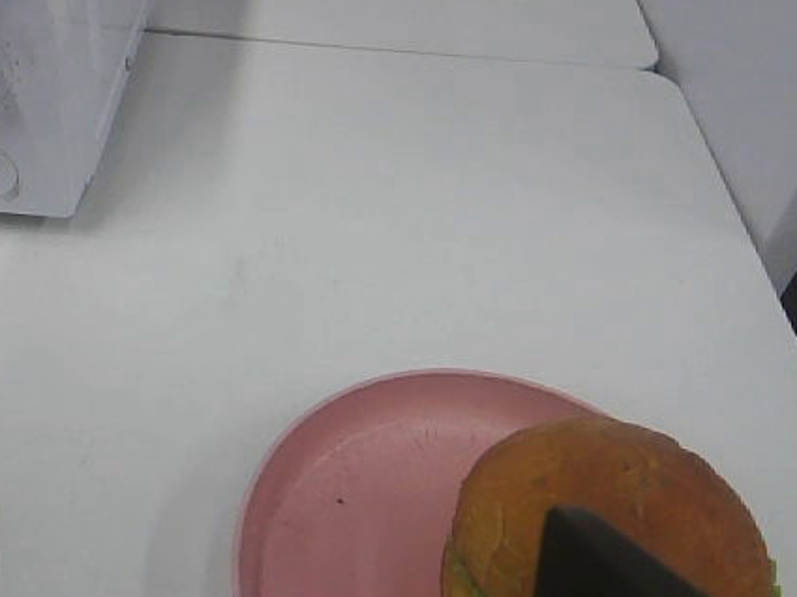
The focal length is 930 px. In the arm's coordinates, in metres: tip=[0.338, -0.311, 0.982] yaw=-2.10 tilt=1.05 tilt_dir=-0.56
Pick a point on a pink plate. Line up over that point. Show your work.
Pink plate: pixel (351, 579)
Spot straight below the gripper: below the image
Offset right in the image ≈ 0.050 m
Offset up in the image ≈ 0.108 m
Image right, in the arm's axes = (cos(yaw), sin(yaw)) = (cos(-2.10), sin(-2.10)) = (-0.505, -0.863)
Image up, in the arm's axes = (-sin(yaw), cos(yaw)) = (0.863, -0.505)
Move = offset right × image right + offset up × image up = 0.050 × (-0.505, -0.863) + 0.108 × (0.863, -0.505) = (0.068, -0.098) m
Goal = tip + move = (0.338, -0.311) + (0.068, -0.098) = (0.406, -0.409) m
Length of the move = √(0.068² + (-0.098)²) = 0.119 m
Lined up to begin with (within 0.02 m)? 0.119 ≥ 0.02, so no
